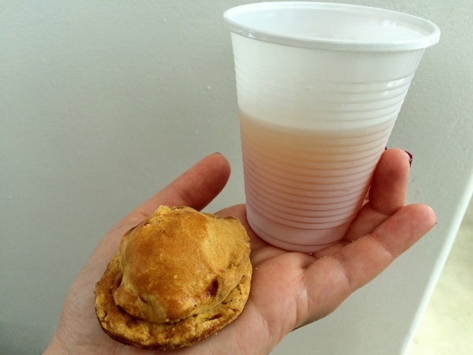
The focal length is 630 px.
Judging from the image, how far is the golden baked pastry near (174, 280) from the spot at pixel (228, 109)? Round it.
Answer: 0.09 m.
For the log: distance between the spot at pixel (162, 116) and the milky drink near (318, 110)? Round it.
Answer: 0.09 m.
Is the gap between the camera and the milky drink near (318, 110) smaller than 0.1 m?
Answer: No.
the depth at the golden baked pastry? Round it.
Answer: 0.19 m.
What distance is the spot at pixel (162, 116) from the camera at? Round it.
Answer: 0.27 m.
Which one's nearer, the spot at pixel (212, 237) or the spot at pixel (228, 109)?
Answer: The spot at pixel (212, 237).
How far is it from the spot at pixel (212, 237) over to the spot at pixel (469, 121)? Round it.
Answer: 0.12 m.
